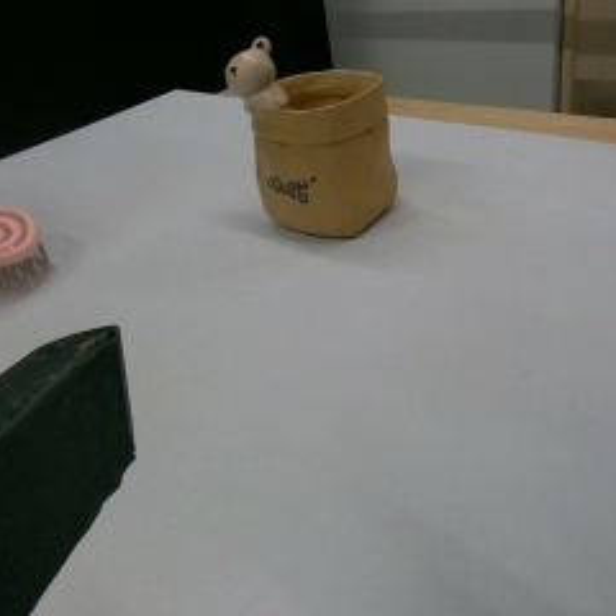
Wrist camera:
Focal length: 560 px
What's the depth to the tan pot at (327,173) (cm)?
Depth: 29.9 cm.
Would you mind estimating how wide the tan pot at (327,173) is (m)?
Looks like 0.074 m.
